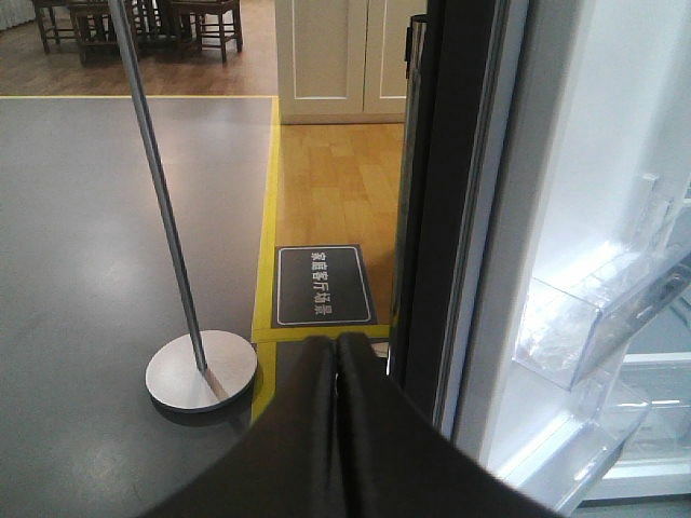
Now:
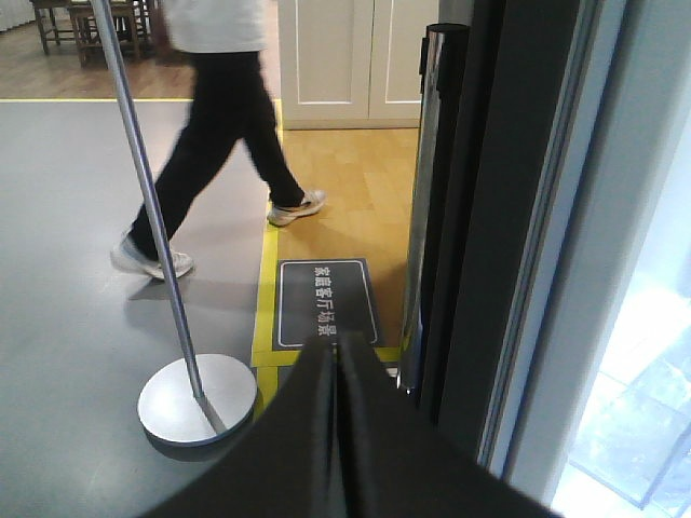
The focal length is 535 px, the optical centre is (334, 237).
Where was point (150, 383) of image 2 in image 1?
[156, 357]
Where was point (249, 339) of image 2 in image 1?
[250, 317]
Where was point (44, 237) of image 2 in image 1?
[51, 226]
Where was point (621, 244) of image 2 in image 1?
[541, 169]
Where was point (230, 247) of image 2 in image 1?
[230, 234]
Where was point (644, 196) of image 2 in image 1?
[555, 130]
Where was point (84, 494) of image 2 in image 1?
[97, 456]
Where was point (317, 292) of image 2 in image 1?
[314, 276]
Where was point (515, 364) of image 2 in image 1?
[467, 274]
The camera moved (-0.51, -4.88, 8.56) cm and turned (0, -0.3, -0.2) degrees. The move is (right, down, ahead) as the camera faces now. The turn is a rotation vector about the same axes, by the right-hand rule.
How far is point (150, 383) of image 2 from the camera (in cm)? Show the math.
Match in image 1: (156, 357)
Lens distortion: small
Without the rotation = (156, 357) rotated by (0, 0.3, 0.2) degrees = (159, 356)
Disparity in y = 356 - 383 = -27 px
Pixels from centre = 356 - 237 = 119 px
Depth = (focal length * move down - pixels from centre * move ahead) / disparity = (535 * (-4.88) - 119 * 8.56) / (-27) = (-2610.8 - 1018.64) / (-27) = -3629.44 / (-27) = 134.4 cm
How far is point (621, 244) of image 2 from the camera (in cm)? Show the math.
Match in image 1: (541, 169)
Lens distortion: small
Without the rotation = (541, 169) rotated by (0, 0.3, 0.2) degrees = (544, 170)
Disparity in x = 544 - 621 = -77 px
Pixels from centre = 544 - 334 = 210 px
Depth = (focal length * move right - pixels from centre * move ahead) / disparity = (535 * (-0.51) - 210 * 8.56) / (-77) = (-272.85 - 1797.6) / (-77) = -2070.45 / (-77) = 26.9 cm
